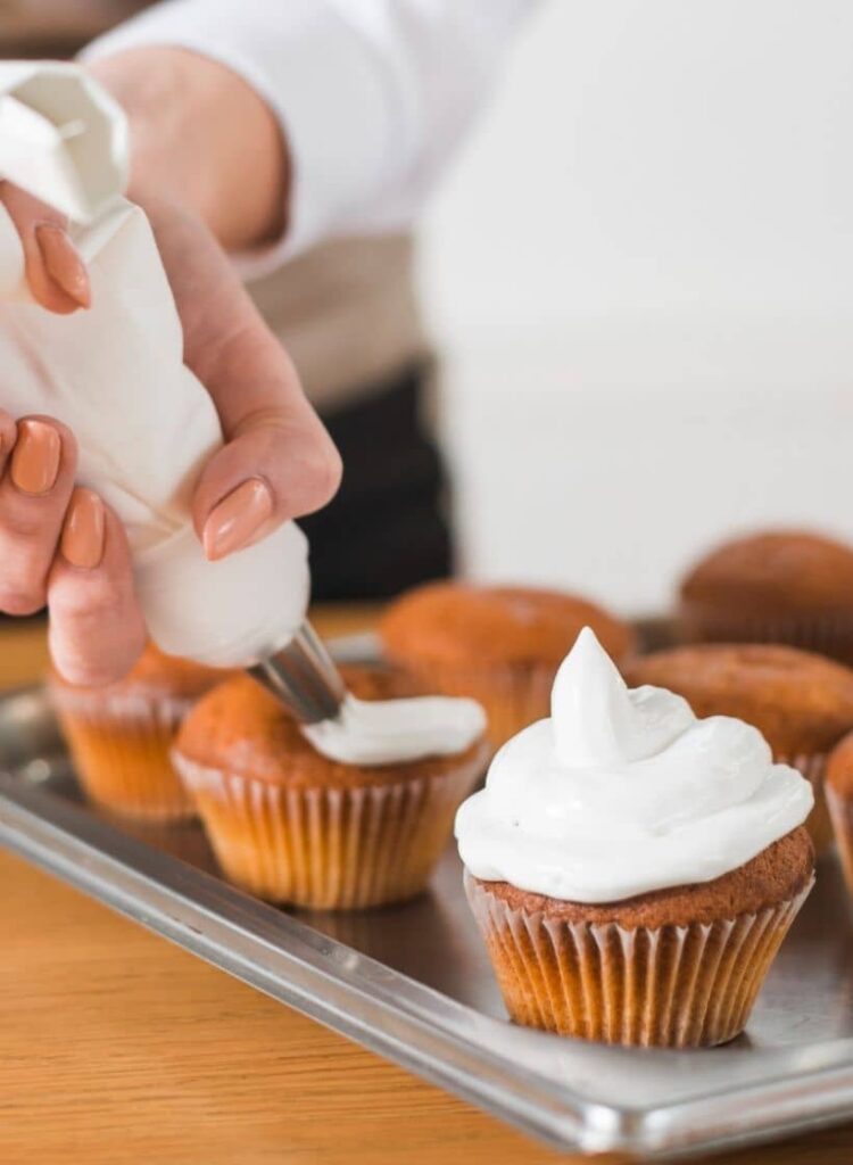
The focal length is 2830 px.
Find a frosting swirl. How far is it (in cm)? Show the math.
Position in the image: (623, 791)
Opposite edges: (460, 809), (805, 781)
Size in pixels = √((805 - 460)² + (809 - 781)²) = 346 px
Real size ≈ 6.8 cm
Depth = focal length × real size / size in pixels = 2830 × 6.8 / 346 = 55.6 cm
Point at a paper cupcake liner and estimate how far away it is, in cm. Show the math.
Position in the image: (630, 972)
Opposite edges: (493, 965), (763, 978)
Size in pixels = √((763 - 493)² + (978 - 965)²) = 270 px
Real size ≈ 5.4 cm
Depth = focal length × real size / size in pixels = 2830 × 5.4 / 270 = 56.6 cm
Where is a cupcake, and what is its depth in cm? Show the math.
Position in the image: (634, 865)
Opposite edges: (588, 630), (659, 1042)
Size in pixels = √((659 - 588)² + (1042 - 630)²) = 418 px
Real size ≈ 8.2 cm
Depth = focal length × real size / size in pixels = 2830 × 8.2 / 418 = 55.5 cm
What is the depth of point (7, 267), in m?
0.500
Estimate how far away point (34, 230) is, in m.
0.499
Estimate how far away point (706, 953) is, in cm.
55.6
